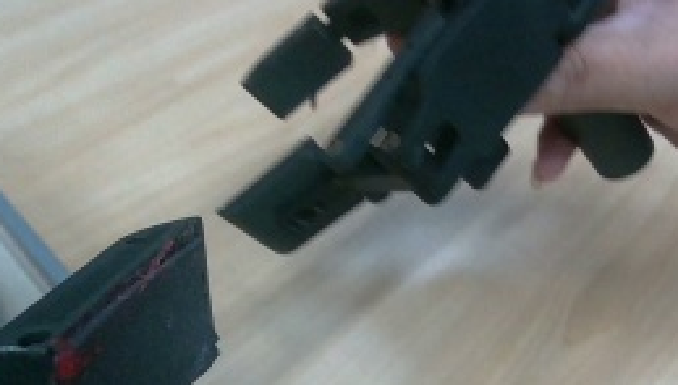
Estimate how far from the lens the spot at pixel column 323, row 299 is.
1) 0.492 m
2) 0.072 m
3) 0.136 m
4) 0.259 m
4

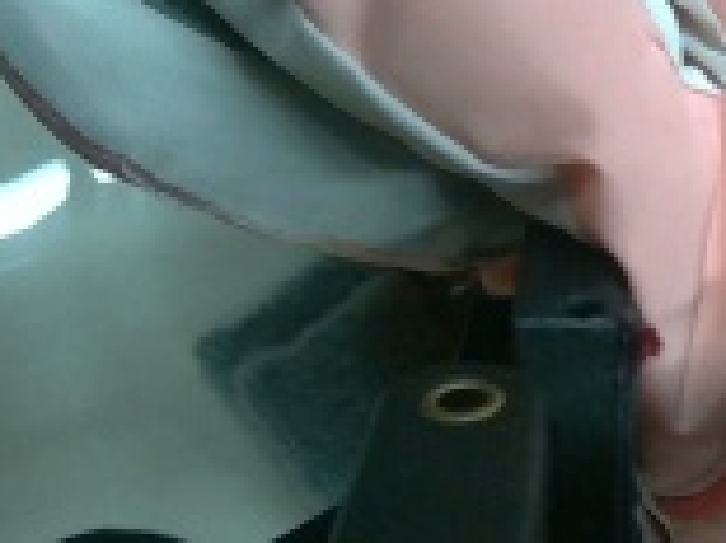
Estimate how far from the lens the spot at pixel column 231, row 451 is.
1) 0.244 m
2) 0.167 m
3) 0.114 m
2

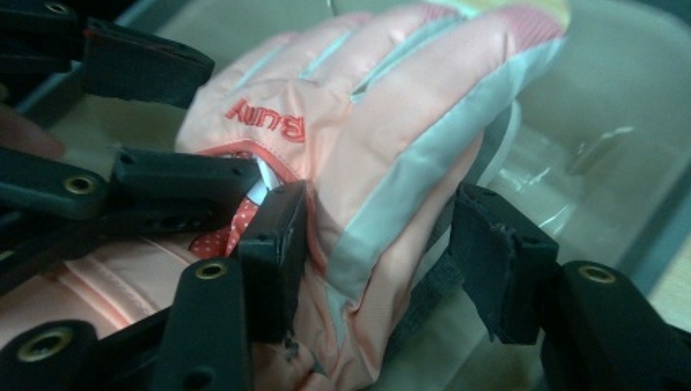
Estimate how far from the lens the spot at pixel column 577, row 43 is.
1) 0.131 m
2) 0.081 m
1

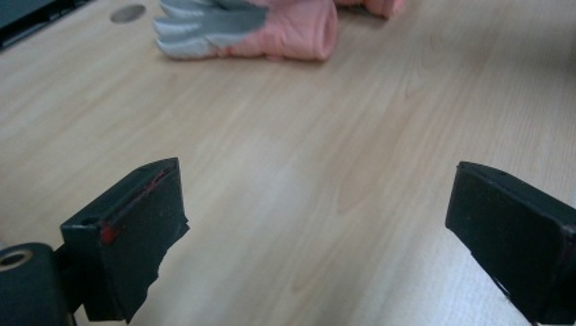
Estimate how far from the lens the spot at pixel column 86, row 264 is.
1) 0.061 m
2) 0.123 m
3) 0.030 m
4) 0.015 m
1

